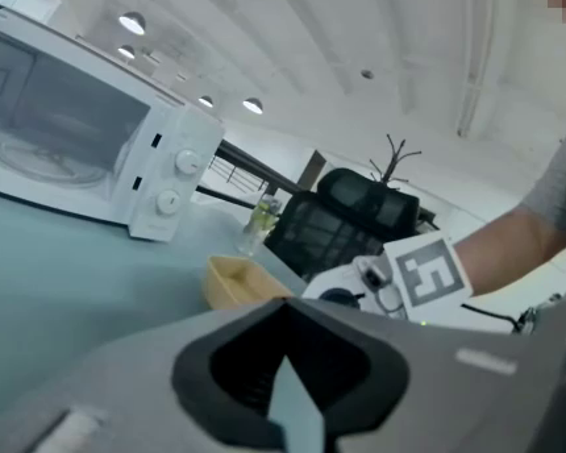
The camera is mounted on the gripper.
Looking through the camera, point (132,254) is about 10.9 inches away.
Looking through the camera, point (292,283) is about 22.2 inches away.
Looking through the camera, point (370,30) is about 78.2 inches away.
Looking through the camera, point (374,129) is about 143.6 inches away.
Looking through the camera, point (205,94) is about 206.3 inches away.
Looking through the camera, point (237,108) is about 219.5 inches away.
